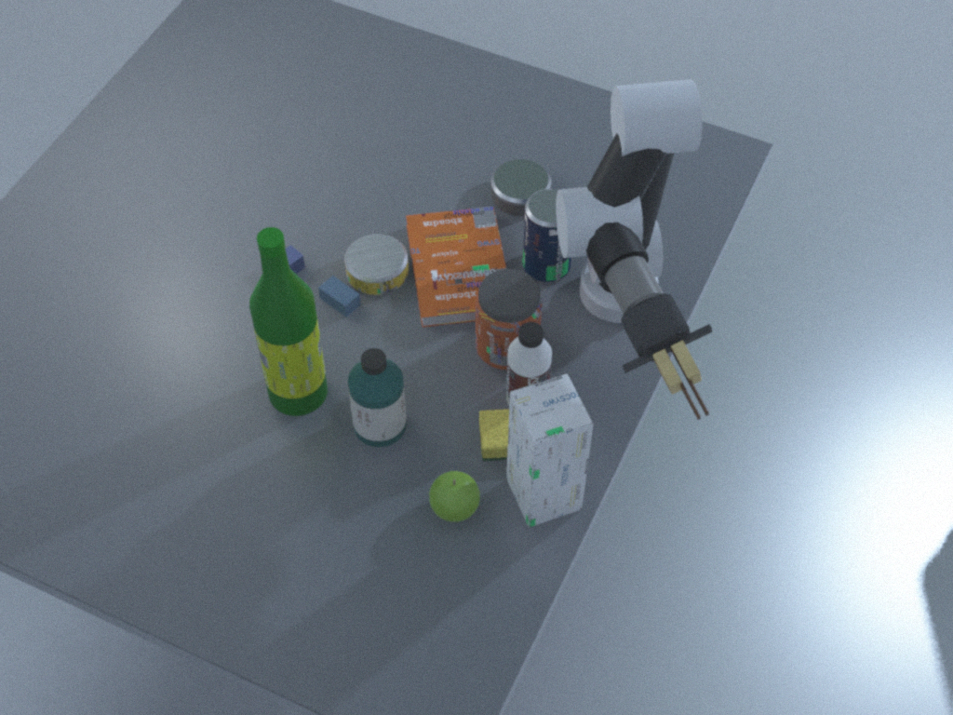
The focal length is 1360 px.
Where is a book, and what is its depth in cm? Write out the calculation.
Position in the image: (452, 262)
Endpoints: (413, 272), (503, 258)
Span in the image = √((503 − 413)² + (272 − 258)²) = 91 px
Actual span ≈ 12.4 cm
Depth = focal length × actual span / span in the image = 1360 × 12.4 / 91 = 185.3 cm
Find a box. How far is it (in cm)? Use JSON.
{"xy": [548, 449], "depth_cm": 149.5}
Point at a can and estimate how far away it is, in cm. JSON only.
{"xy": [543, 239], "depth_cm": 177.1}
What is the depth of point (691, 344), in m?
2.535
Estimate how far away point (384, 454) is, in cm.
168.7
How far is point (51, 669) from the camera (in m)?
2.158
